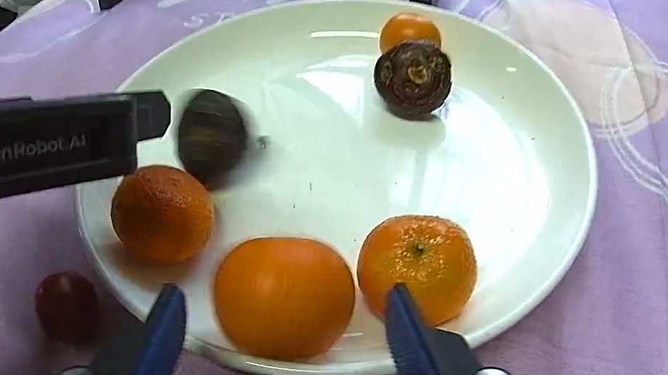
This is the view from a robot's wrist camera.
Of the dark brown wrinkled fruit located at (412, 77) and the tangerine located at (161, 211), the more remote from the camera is the dark brown wrinkled fruit.
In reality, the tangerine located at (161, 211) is 4 cm wide.
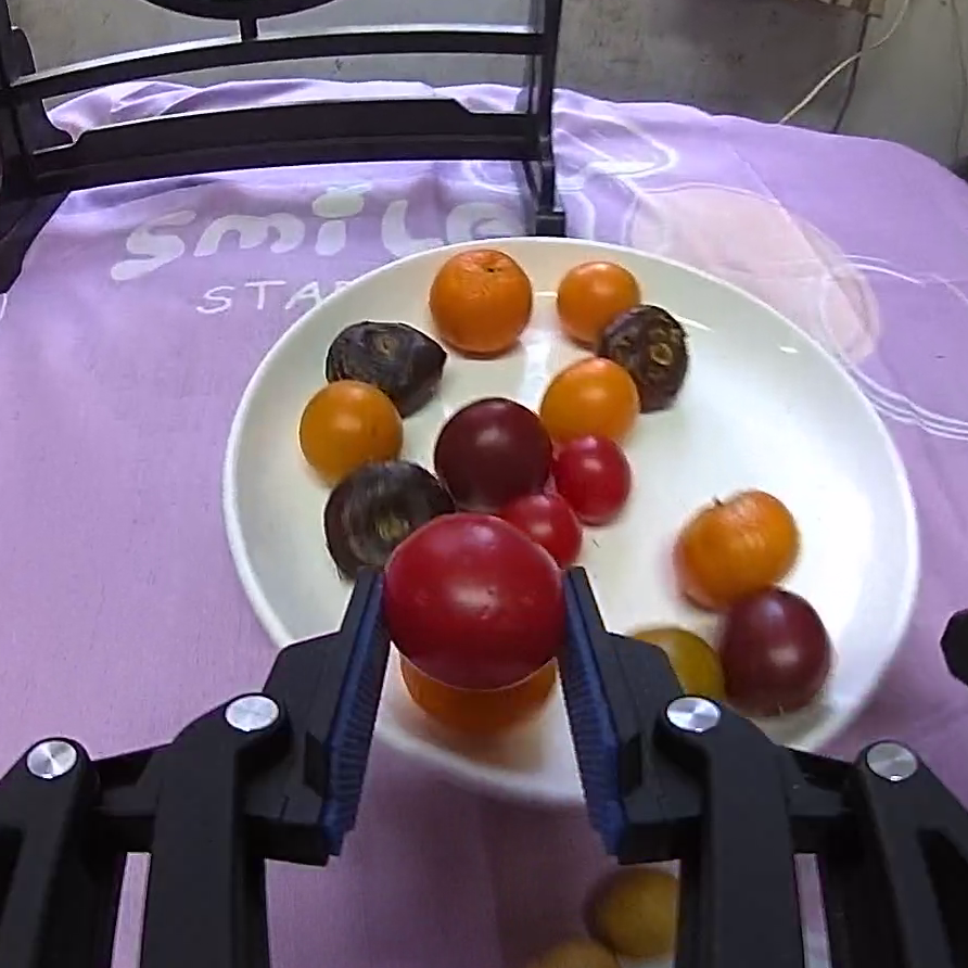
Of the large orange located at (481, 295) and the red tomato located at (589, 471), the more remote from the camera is the large orange.
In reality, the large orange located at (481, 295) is 4 cm wide.
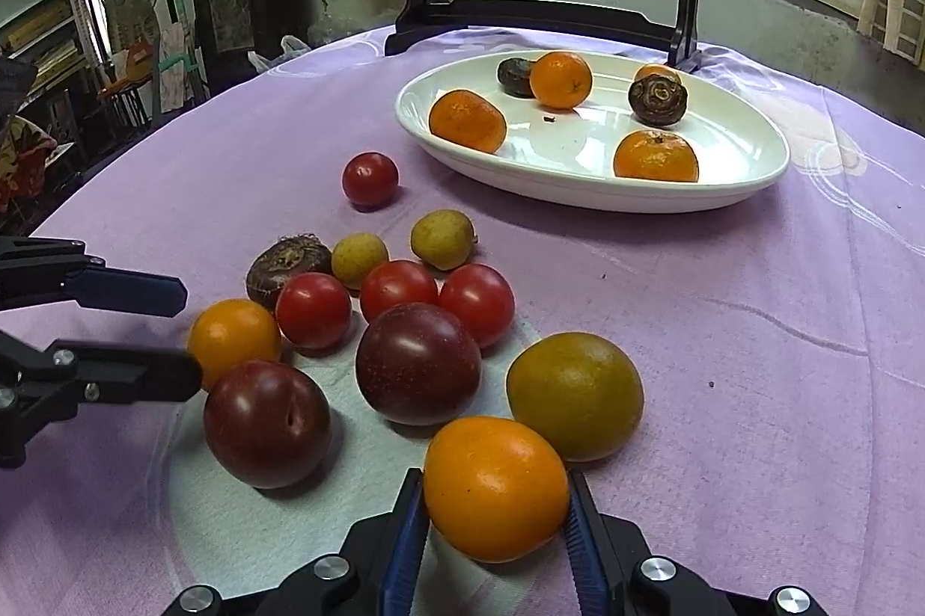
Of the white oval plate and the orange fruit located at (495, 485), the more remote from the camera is the white oval plate.
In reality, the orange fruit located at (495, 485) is 3 cm wide.
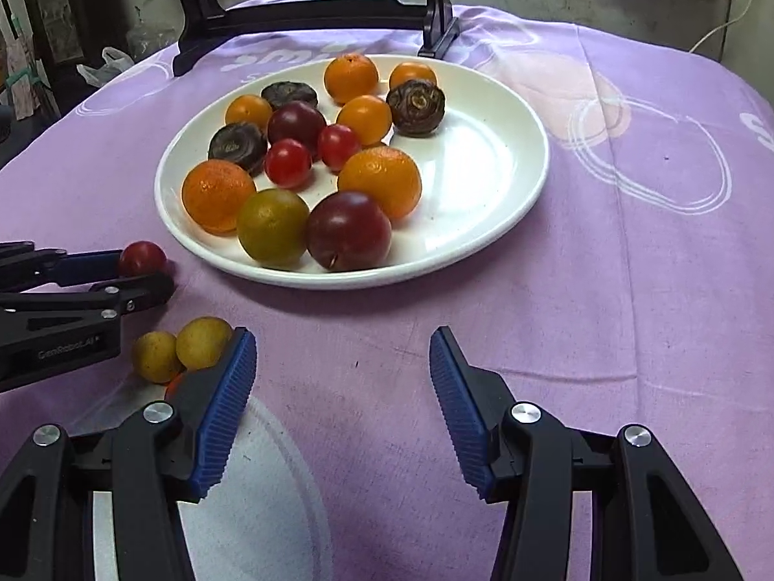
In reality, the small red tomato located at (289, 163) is 3 cm wide.
